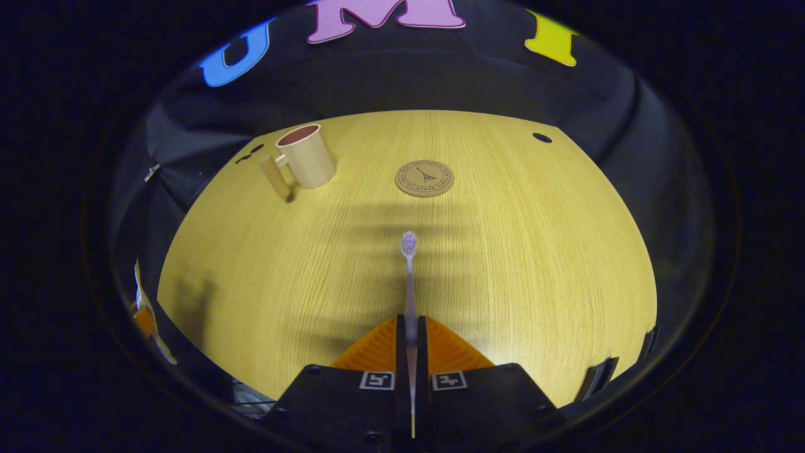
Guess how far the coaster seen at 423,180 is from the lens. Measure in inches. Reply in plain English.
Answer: The picture puts the coaster seen at 423,180 at a depth of 11.6 in.
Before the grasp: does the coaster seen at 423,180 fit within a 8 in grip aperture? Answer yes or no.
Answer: yes
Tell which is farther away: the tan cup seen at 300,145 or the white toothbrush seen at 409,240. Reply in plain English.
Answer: Between the tan cup seen at 300,145 and the white toothbrush seen at 409,240, the object deeper in the scene is the tan cup.
